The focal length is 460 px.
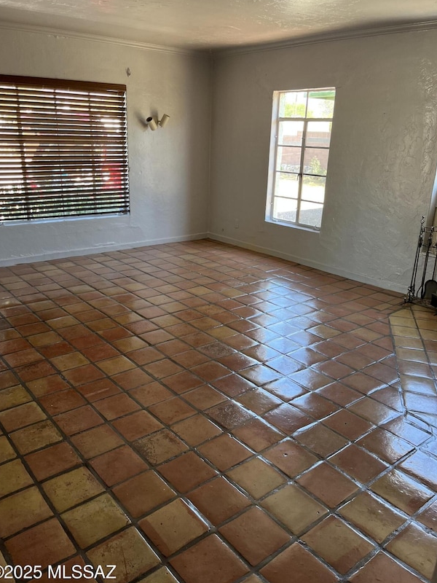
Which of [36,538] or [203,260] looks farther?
[203,260]

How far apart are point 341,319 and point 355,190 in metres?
1.79

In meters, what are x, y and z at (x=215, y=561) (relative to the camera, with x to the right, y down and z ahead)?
(-0.01, 1.09, 1.85)

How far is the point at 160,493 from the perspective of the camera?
2182mm

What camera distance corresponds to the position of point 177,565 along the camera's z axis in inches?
71.9

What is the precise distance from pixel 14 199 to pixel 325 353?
13.7 feet

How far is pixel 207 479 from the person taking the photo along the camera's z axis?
2284 mm

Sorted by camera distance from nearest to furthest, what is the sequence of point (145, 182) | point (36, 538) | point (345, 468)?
point (36, 538) < point (345, 468) < point (145, 182)

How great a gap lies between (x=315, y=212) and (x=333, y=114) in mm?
1216

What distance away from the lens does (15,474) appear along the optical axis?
7.50 ft

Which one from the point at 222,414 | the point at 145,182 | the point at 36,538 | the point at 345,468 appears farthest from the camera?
the point at 145,182

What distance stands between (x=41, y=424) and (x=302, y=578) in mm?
1662

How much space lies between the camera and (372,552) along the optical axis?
1.91 meters

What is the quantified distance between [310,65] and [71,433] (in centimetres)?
497

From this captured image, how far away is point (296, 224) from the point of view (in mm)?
6254

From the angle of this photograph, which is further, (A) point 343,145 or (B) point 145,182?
(B) point 145,182

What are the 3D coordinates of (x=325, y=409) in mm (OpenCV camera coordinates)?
(681, 750, 2894)

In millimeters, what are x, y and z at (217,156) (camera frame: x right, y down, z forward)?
(-16, -2101, 7101)

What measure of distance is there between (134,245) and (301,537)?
5319 millimetres

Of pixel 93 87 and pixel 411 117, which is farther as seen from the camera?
pixel 93 87

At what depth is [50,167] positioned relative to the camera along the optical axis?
5.73 meters

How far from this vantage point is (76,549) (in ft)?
6.18

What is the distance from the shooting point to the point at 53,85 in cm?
549
